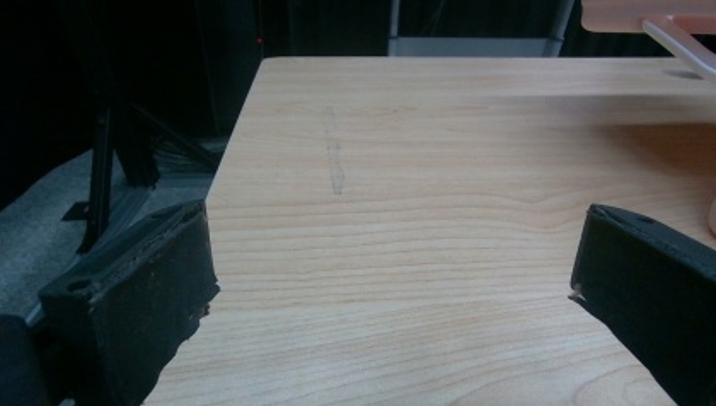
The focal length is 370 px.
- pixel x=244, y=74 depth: 121 centimeters
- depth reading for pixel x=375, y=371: 14 centimeters
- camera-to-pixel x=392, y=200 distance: 22 centimeters
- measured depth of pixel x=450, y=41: 108 centimeters
